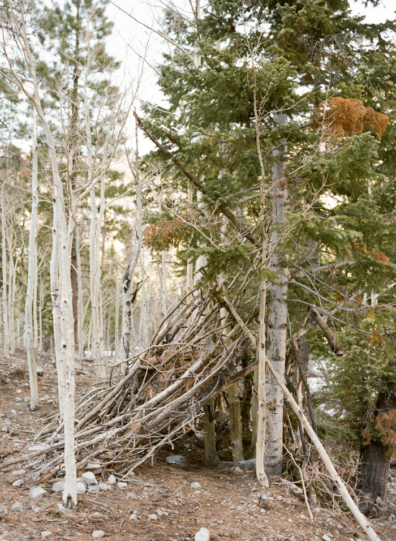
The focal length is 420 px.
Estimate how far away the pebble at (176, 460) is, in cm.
620.3
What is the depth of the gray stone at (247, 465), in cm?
589.8
